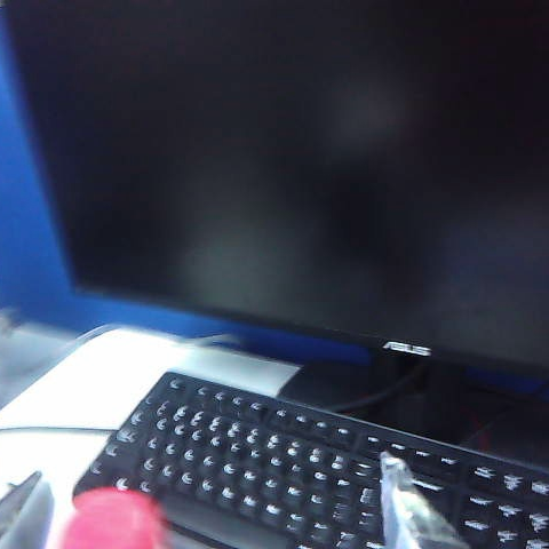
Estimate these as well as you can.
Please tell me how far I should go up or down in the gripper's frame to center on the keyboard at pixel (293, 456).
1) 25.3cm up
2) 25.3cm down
2
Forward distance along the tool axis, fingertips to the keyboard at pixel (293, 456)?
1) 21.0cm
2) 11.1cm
1
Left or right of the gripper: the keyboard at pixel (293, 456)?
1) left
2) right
2
